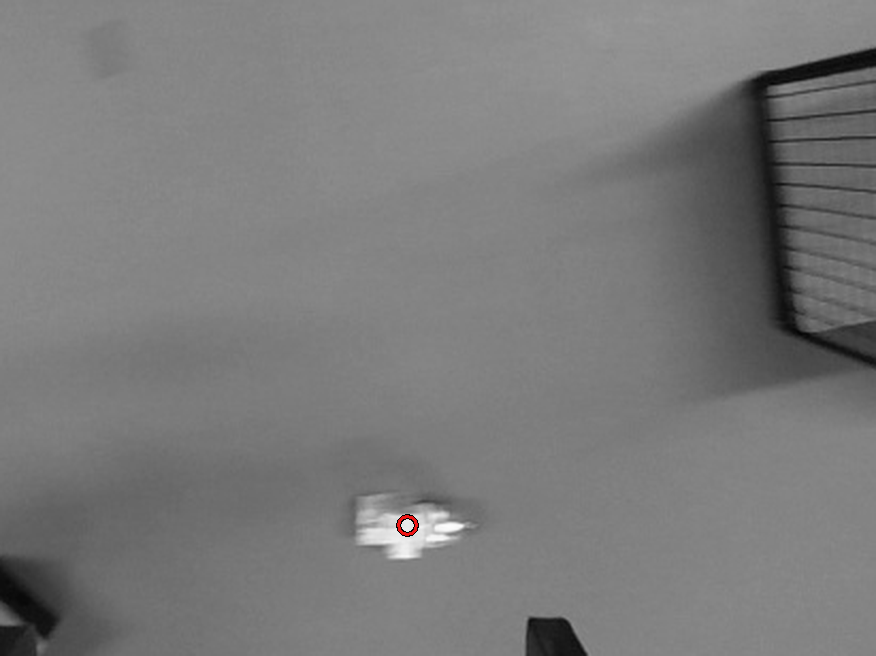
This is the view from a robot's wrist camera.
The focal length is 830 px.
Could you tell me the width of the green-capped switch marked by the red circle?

Roughly 4.1 cm.

